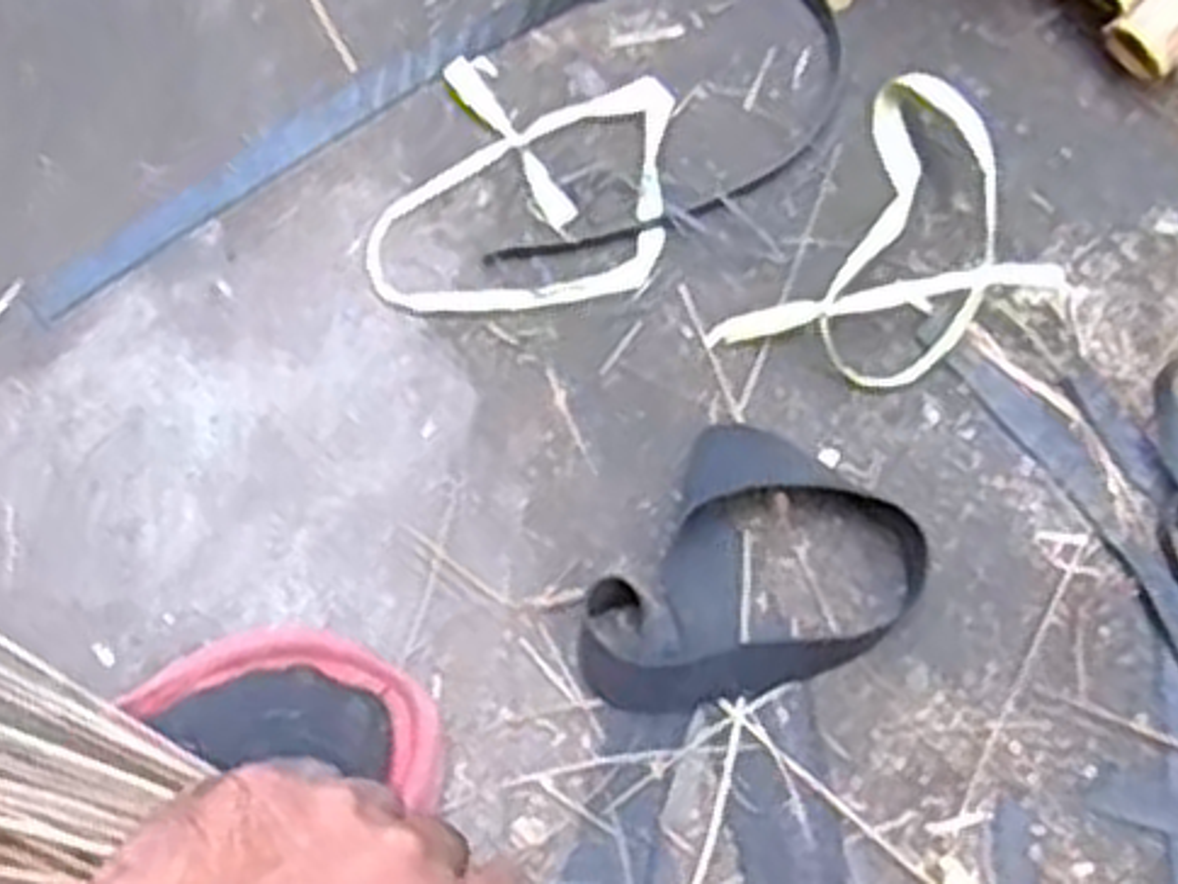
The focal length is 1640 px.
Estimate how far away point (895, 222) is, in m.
0.566
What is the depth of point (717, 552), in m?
0.552
